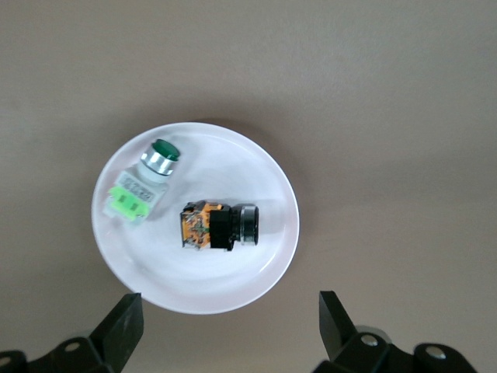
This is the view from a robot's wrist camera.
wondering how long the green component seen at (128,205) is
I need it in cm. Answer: Approximately 3.6 centimeters
